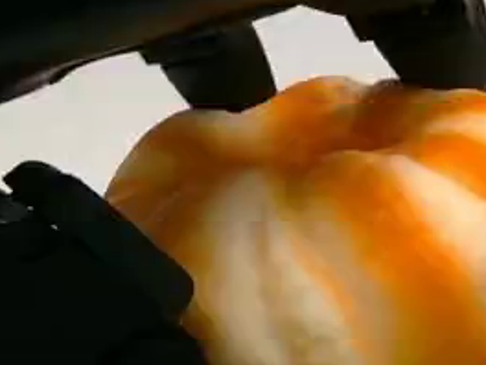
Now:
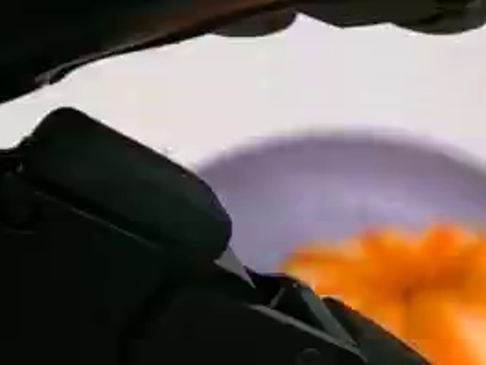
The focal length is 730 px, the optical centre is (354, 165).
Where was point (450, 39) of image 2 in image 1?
out of view
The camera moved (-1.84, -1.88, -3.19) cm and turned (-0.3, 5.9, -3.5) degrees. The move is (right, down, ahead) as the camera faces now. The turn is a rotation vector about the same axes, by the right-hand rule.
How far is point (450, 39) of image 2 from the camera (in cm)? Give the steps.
Match in image 1: out of view, so can't triangulate
Depth ≈ 39.3 cm
